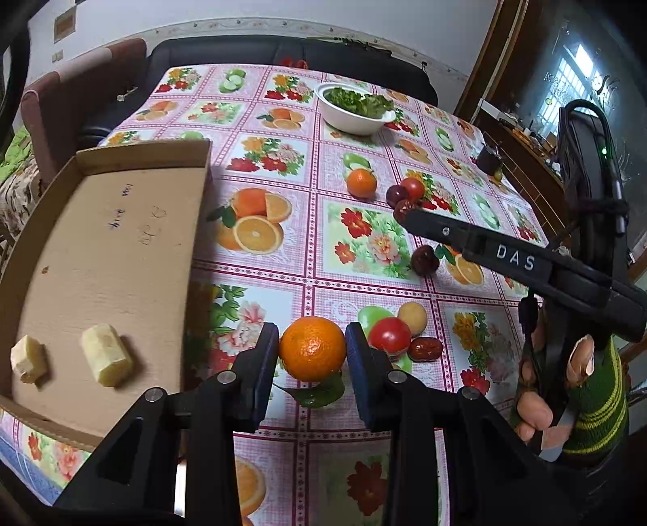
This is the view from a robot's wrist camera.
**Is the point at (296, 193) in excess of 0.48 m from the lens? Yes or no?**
No

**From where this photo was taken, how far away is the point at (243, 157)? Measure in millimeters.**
290 mm

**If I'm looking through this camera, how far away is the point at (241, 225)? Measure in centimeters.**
22.6 cm

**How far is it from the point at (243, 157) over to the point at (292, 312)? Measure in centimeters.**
21.5 cm

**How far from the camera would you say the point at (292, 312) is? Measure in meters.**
0.187 m

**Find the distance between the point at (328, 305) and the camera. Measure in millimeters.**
197 mm

